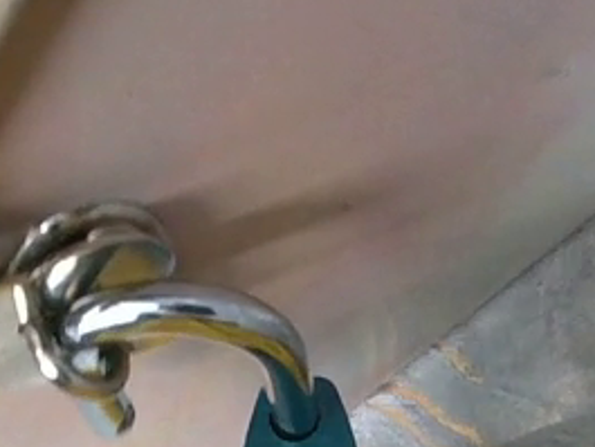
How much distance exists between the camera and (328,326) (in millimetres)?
104

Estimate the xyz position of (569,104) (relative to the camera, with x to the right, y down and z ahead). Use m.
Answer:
(0.027, -0.012, 0.087)

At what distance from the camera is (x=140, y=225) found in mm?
78

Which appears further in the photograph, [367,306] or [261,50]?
[367,306]

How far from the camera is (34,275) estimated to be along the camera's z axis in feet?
0.241

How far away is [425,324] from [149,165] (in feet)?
0.153

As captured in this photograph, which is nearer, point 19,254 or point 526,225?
point 19,254

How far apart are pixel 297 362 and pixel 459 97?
0.029 m

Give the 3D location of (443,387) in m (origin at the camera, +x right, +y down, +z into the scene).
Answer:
(0.018, 0.021, 0.111)

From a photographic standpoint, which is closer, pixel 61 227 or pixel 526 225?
pixel 61 227

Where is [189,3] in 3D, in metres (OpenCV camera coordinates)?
(-0.008, -0.016, 0.064)

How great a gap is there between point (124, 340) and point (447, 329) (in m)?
0.049

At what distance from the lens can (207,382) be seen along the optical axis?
106 mm

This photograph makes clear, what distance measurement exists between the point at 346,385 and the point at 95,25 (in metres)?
0.067

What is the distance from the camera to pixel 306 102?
76mm

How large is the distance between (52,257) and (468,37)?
41mm

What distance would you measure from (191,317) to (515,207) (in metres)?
0.041

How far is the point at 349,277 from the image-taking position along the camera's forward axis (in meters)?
0.098

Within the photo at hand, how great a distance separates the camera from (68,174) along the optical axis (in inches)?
2.87

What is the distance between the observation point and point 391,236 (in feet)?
0.312

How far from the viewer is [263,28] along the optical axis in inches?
2.70
